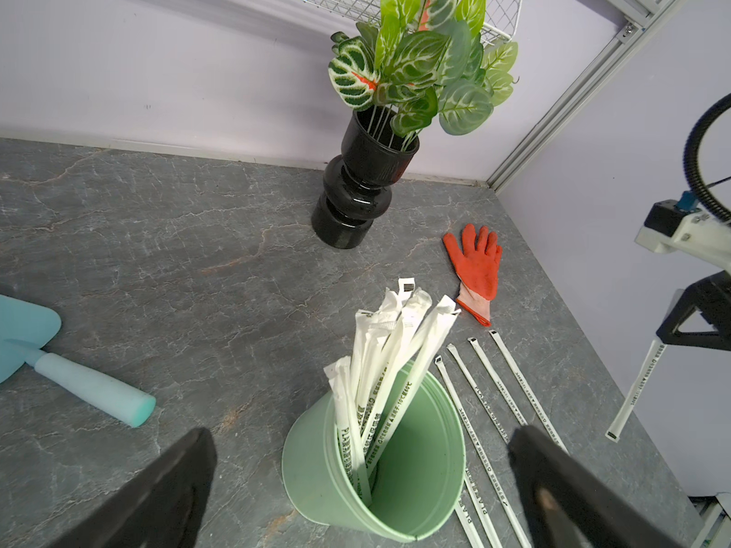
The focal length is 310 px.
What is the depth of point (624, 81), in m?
0.608
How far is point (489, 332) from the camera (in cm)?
52.3
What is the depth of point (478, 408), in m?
0.435
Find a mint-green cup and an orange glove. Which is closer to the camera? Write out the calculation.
Mint-green cup: pixel (436, 432), depth ≈ 22.7 cm
Orange glove: pixel (476, 261), depth ≈ 59.2 cm
Comparison: 22.7 < 59.2
Answer: mint-green cup
